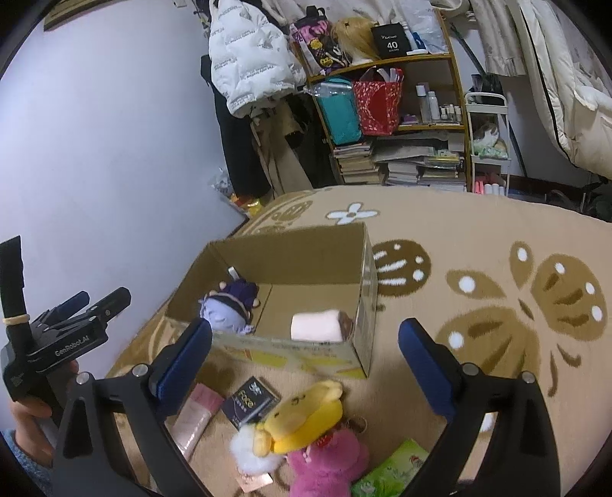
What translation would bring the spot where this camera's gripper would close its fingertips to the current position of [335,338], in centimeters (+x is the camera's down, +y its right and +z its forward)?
(4.3, 2.7, 8.0)

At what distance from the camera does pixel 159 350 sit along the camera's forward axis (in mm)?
381

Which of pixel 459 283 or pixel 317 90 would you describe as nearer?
pixel 459 283

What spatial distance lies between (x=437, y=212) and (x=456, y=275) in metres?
0.165

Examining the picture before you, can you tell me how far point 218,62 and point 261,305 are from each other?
0.973m

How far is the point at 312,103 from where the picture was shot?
3.677 feet

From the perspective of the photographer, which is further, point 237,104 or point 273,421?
point 237,104

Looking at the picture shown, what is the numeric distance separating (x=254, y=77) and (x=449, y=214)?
0.840 m

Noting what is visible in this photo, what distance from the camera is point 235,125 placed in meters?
1.006

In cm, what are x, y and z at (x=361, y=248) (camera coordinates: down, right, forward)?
(-0.6, 6.9, 28.5)

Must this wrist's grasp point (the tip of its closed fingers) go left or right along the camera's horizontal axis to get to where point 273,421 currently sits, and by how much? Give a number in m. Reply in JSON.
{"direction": "left", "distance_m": 0.029}

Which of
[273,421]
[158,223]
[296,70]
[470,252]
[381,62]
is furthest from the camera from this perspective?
[158,223]

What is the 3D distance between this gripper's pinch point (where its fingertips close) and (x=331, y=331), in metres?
0.094

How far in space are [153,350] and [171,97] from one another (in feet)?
4.174

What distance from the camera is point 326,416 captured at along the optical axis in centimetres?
17.2

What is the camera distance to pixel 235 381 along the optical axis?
286 mm

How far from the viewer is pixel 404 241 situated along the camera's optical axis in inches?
14.68

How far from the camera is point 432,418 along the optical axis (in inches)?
6.80

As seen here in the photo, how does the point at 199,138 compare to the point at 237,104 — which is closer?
the point at 237,104

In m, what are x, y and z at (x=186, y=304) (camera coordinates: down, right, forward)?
(0.073, -0.171, 0.302)

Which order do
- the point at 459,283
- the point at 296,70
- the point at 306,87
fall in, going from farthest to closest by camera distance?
the point at 306,87 > the point at 296,70 > the point at 459,283

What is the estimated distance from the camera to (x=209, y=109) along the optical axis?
3.696ft

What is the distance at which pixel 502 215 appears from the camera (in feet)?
1.080

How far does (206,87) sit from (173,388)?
1556mm

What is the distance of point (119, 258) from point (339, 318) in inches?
46.51

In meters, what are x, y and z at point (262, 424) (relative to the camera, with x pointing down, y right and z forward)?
(0.154, -0.039, 0.168)

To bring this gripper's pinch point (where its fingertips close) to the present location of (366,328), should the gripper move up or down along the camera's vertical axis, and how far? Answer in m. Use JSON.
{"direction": "down", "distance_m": 0.038}
